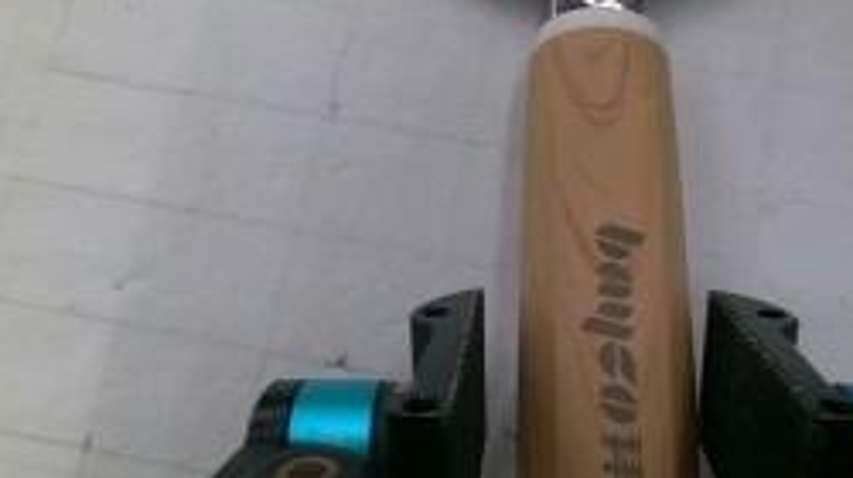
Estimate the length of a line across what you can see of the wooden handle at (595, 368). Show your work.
Actual span: about 2.1 cm
Endpoints: (523, 368), (690, 368)
Span in pixels = 690 - 523 = 167 px
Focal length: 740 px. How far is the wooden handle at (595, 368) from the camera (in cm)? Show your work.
Depth = focal length * actual span / span in pixels = 740 * 2.1 / 167 = 9.3 cm
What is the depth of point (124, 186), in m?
0.119
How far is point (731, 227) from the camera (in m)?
0.118
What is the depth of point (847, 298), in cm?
11.6
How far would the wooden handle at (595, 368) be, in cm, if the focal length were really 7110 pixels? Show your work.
Depth = focal length * actual span / span in pixels = 7110 * 2.1 / 167 = 89.4 cm
